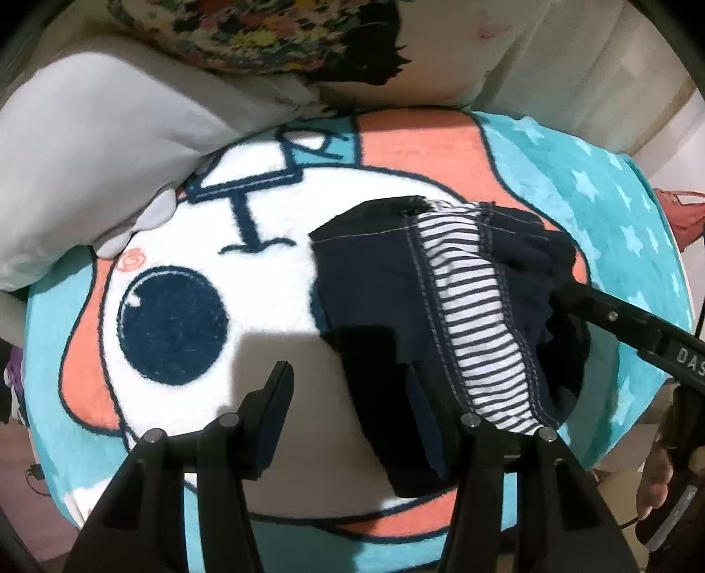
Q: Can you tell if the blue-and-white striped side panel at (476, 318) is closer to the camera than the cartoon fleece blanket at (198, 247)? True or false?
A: true
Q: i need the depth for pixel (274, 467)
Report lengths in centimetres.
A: 14 centimetres
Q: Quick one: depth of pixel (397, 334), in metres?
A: 0.13 metres
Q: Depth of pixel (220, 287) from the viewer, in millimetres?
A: 170 millimetres
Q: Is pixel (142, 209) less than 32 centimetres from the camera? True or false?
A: true
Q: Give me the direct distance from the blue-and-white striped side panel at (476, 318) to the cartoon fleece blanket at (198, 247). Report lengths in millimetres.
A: 190 millimetres
